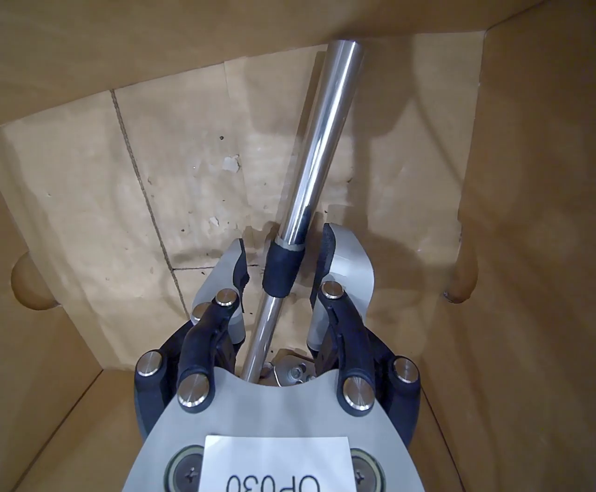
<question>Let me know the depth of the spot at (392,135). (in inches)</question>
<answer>Close to 11.8 in.</answer>
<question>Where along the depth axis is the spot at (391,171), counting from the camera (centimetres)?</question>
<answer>Estimated at 32.0 cm.</answer>
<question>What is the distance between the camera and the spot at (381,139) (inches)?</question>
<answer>The spot at (381,139) sits about 11.9 in away.</answer>
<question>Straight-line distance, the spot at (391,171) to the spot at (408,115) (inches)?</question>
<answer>Just about 3.0 in.</answer>
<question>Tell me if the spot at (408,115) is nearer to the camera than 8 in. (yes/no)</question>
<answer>No.</answer>
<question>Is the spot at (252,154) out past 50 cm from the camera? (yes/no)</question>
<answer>No.</answer>
